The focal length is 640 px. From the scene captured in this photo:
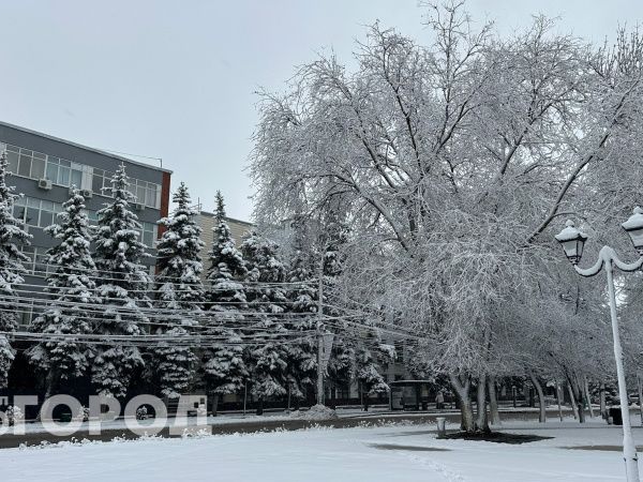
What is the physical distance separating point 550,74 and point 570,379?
19.2 m

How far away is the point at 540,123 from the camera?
20109mm

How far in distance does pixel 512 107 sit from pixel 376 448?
428 inches

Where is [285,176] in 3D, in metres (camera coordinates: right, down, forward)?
(-1.22, -2.21, 21.86)

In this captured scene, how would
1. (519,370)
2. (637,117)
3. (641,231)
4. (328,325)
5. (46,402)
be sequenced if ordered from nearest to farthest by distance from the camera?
1. (641,231)
2. (637,117)
3. (519,370)
4. (46,402)
5. (328,325)

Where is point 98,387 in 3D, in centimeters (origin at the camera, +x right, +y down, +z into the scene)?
(-1259, 825, 3663)

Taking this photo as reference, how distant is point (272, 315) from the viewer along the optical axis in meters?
38.5

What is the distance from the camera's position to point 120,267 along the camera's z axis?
120ft

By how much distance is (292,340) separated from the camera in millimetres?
41830

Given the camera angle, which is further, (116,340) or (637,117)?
(116,340)

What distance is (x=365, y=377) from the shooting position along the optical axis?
49931mm

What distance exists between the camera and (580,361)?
26.7 m

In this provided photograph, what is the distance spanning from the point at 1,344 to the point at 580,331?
87.4 feet

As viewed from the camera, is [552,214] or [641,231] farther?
[552,214]

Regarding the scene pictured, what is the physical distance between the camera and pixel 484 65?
64.9 feet

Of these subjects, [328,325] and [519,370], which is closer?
[519,370]

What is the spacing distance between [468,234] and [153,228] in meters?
34.9

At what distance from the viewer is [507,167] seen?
820 inches

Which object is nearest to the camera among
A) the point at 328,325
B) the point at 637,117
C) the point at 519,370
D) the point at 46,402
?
the point at 637,117

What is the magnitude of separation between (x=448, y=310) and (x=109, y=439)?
12.9m

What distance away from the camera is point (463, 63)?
2036 cm

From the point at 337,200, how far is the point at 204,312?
15.9 metres

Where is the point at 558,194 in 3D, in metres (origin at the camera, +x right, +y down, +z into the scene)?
(6.99, -1.37, 18.58)
